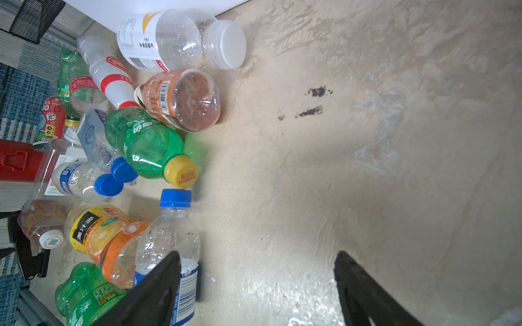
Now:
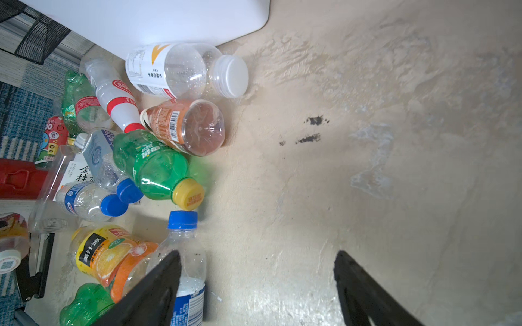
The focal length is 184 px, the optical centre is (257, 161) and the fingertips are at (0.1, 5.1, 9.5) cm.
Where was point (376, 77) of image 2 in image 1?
[387, 40]
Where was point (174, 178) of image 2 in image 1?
[166, 156]
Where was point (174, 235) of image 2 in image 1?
[166, 213]
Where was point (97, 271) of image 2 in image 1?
[89, 249]
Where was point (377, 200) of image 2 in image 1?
[383, 176]
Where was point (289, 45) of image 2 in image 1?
[291, 11]
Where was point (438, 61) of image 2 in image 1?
[460, 18]
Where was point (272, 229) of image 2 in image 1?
[268, 208]
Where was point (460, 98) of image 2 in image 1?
[485, 59]
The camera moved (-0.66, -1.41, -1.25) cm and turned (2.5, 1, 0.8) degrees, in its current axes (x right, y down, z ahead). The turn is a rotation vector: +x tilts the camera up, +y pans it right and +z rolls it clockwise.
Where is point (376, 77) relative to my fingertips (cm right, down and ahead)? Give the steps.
In image 1: (387, 40)
Lens distortion: small
Without the rotation = (387, 40) rotated by (-2.5, -1, -0.8) degrees = (377, 51)
Parallax in y = 51 − 77 = -26 px
Pixels from centre = 51 − 161 = -110 px
Depth = (focal length × move down − pixels from centre × move ahead) ÷ parallax = (184 × (-1.41) − (-110) × (-1.25)) ÷ (-26) = (-259.44 − 137.5) ÷ (-26) = -396.94 ÷ (-26) = 15.3 cm
Right of the camera ≈ 9.9 cm
Down from the camera ≈ -6.6 cm
Offset = (right, down, depth) − fingertips = (9.9, -6.6, 15.3) − (0.1, 5.1, 9.5) = (9.8, -11.7, 5.8) cm
Between the fingers? no
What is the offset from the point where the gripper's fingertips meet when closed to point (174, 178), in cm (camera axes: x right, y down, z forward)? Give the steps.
In image 1: (166, 156)
Lens distortion: small, but non-square pixels can throw off triangulation
Estimated depth ≈ 20.7 cm
Right of the camera = (x − centre x) × depth ÷ focal length = (174 − 257) × 20.7 ÷ 184 = -9.3 cm
Down from the camera = (y − centre y) × depth ÷ focal length = (178 − 161) × 20.7 ÷ 184 = 1.9 cm
Offset = (right, down, depth) − fingertips = (-9.3, 1.9, 20.7) − (0.1, 5.1, 9.5) = (-9.4, -3.2, 11.2) cm
Between the fingers? no
